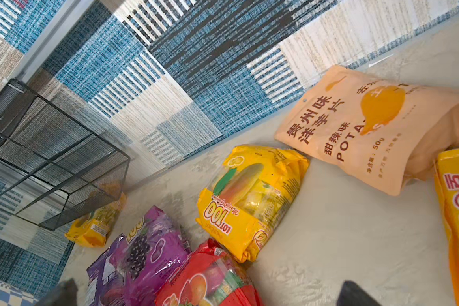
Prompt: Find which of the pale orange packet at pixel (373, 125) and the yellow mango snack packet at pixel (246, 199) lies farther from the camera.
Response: The yellow mango snack packet.

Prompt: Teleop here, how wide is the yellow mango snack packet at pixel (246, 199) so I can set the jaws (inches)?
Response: About 5.0 inches.

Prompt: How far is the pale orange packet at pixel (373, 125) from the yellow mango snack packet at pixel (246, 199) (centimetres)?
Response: About 18.9 centimetres.

